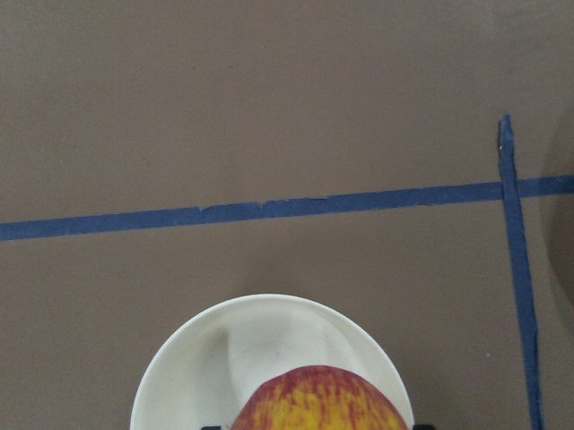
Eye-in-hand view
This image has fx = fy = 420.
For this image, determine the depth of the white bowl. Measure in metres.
It's roughly 0.210 m from the lens.
